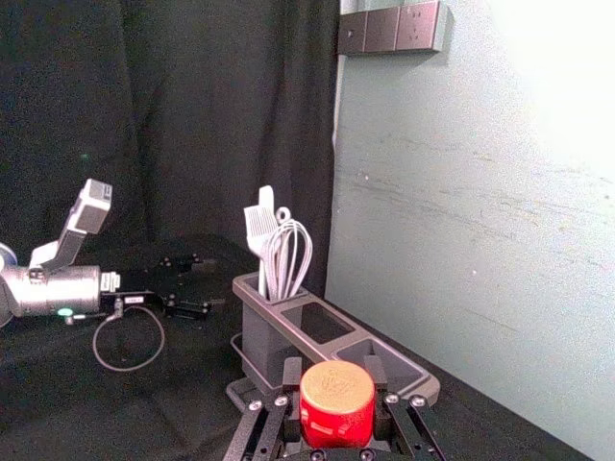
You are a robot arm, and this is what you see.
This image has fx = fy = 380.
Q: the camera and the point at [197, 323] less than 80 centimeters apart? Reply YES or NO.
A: YES
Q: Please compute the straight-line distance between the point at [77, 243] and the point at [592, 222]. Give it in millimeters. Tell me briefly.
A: The distance of the point at [77, 243] from the point at [592, 222] is about 755 millimeters.
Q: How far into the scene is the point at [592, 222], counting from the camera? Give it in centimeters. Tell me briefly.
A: From where the picture was taken, the point at [592, 222] is about 62.6 centimeters away.
